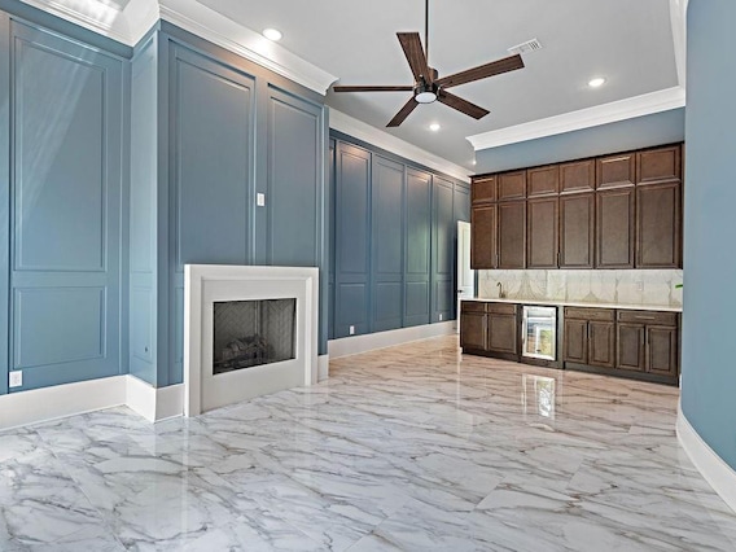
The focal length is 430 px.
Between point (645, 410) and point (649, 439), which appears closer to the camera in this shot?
point (649, 439)

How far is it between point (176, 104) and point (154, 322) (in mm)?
1770

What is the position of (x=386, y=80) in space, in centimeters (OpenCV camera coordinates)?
(21, -215, 468)

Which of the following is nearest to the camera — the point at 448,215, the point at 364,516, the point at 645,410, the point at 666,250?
the point at 364,516

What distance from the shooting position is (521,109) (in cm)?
534

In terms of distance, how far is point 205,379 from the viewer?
11.9 ft

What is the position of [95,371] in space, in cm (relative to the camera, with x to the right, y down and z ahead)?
(-228, 80, 358)

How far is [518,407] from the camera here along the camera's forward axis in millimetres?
3746

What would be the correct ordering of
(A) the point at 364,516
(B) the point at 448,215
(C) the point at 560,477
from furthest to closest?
(B) the point at 448,215
(C) the point at 560,477
(A) the point at 364,516

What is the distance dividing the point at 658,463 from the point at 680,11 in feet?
10.9

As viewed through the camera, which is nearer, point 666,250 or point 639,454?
point 639,454

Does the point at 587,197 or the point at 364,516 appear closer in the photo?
the point at 364,516

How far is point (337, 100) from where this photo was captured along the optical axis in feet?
17.3

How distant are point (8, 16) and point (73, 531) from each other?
11.5 feet

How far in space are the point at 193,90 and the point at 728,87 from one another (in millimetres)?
3710

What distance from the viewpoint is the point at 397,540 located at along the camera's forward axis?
187 centimetres

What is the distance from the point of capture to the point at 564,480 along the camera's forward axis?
244 cm

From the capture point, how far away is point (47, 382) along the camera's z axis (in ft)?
10.9

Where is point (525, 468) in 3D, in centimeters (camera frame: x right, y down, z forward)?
(96, 117, 258)

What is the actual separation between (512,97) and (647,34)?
150 centimetres

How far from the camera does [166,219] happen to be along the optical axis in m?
3.41

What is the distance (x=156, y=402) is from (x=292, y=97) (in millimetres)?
3117

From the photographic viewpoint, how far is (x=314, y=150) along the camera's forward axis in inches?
181
